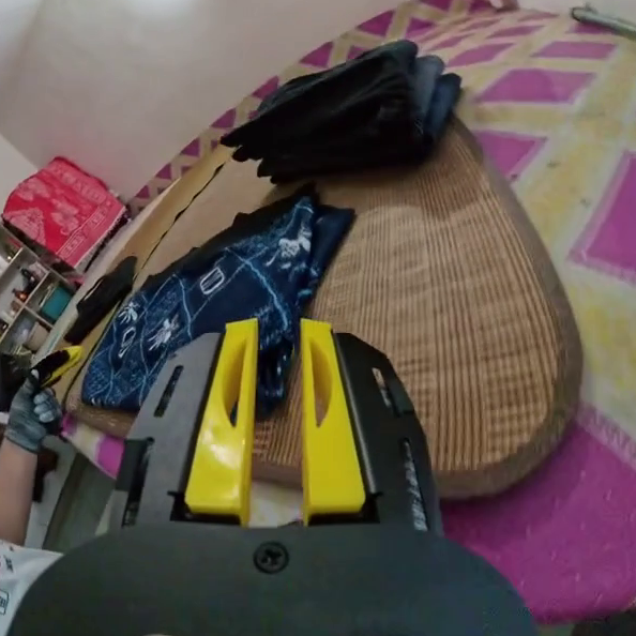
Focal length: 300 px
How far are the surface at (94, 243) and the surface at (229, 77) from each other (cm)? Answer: 194.5 centimetres
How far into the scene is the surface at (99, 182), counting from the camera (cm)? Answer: 241.1 centimetres
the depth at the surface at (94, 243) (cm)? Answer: 233.4 centimetres
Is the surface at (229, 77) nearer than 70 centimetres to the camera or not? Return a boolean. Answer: False
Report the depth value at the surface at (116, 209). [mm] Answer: 2510 millimetres
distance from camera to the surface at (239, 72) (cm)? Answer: 161.7 centimetres
